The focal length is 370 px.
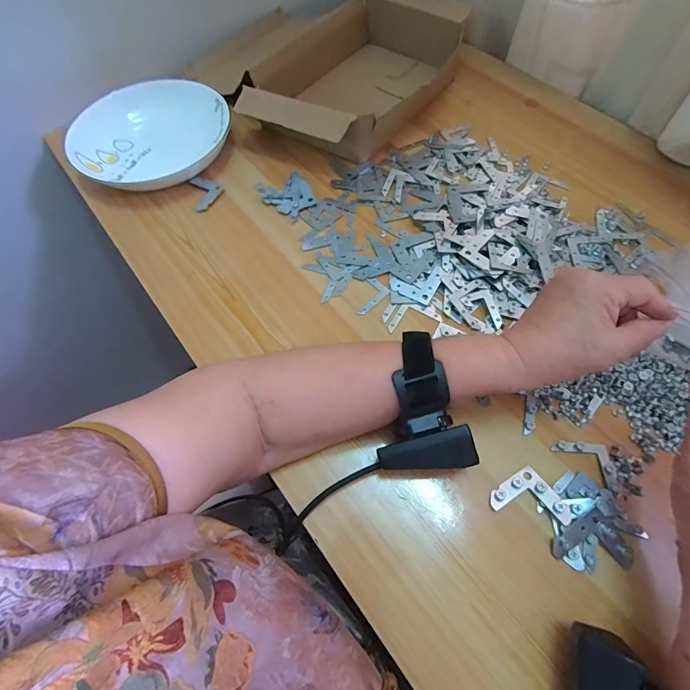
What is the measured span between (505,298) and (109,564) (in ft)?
1.177

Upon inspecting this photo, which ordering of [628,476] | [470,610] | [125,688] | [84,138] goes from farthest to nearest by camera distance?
1. [84,138]
2. [628,476]
3. [470,610]
4. [125,688]

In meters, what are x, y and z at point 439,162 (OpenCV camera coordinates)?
(0.119, -0.231, 0.469)

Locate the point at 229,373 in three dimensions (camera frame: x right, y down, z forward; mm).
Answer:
(-81, 20, 261)

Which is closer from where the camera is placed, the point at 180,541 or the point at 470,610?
the point at 180,541

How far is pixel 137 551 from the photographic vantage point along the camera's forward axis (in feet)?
0.551

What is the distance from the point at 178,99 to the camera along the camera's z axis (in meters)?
0.522

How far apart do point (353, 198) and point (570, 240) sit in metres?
0.245

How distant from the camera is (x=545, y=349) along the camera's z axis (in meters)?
0.244

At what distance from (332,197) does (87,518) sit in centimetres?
39.7

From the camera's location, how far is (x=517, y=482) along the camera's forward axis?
0.949ft

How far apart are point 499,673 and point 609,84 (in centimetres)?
67.7

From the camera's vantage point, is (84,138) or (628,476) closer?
(628,476)

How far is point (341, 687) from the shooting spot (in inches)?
6.89

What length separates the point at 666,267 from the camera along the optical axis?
14.79 inches

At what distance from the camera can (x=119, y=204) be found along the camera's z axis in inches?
19.07

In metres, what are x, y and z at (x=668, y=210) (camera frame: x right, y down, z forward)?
(0.369, -0.154, 0.424)

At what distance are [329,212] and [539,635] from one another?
1.397ft

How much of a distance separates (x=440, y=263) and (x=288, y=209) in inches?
7.52

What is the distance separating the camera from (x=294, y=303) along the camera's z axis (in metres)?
0.380

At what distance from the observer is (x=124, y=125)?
0.521 m

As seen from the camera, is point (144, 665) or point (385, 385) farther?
point (385, 385)

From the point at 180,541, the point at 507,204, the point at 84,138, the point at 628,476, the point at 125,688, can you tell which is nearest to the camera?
the point at 125,688
